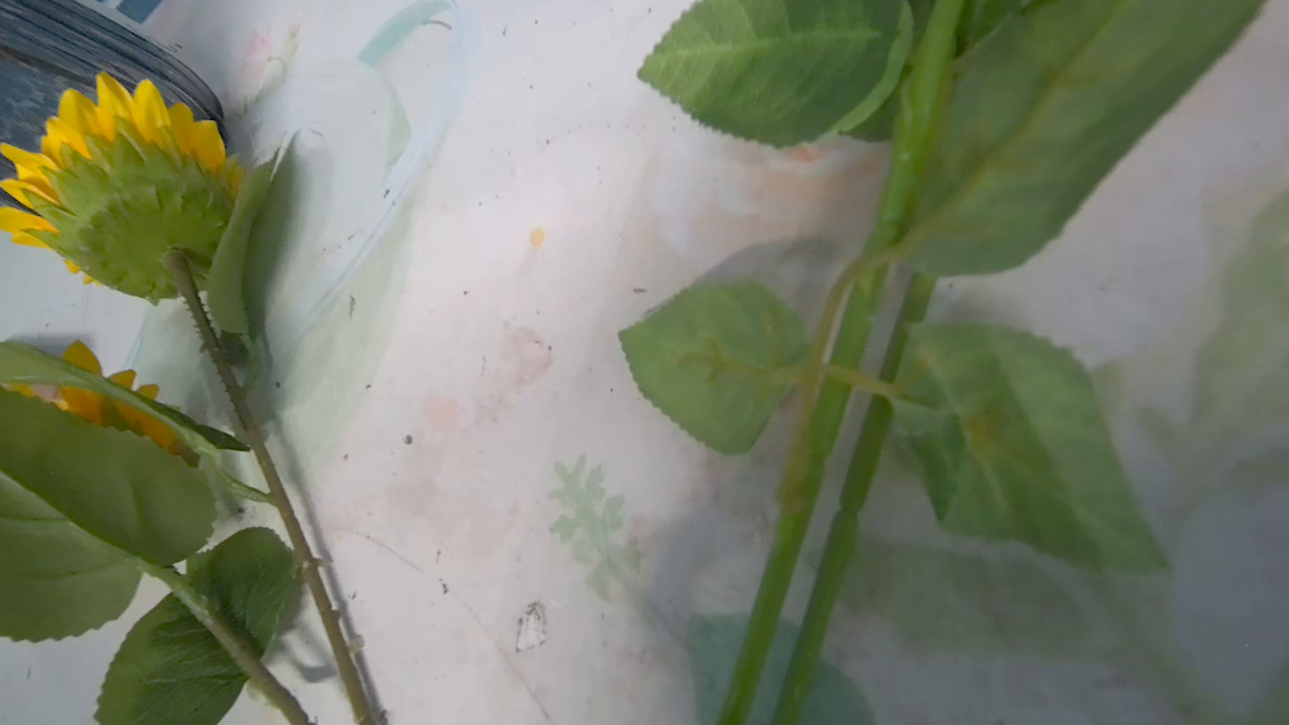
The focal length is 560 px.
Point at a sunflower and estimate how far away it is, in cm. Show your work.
Location: (127, 187)
Endpoints: (71, 269), (160, 94)
Size in the image = sqrt((160 - 71)^2 + (269 - 94)^2) = 196 px
True size: about 7.1 cm
Distance from the camera = focal length * true size / size in the image = 560 * 7.1 / 196 = 20.3 cm
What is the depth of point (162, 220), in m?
0.220
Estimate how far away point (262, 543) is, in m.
0.197
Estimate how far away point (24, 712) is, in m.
0.280
